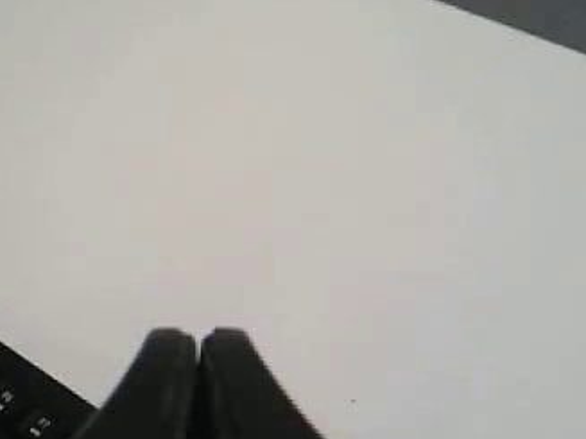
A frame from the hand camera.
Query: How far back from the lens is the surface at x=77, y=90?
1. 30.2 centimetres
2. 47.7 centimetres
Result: 2. 47.7 centimetres
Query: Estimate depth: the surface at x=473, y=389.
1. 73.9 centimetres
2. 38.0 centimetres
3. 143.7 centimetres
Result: 2. 38.0 centimetres
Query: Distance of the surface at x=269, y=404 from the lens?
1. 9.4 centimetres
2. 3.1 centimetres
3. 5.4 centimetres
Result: 1. 9.4 centimetres
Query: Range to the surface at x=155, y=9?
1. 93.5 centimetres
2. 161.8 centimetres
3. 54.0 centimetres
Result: 3. 54.0 centimetres
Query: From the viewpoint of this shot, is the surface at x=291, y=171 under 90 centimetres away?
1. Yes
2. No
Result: 1. Yes
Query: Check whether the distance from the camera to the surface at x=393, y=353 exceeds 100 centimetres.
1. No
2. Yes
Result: 1. No
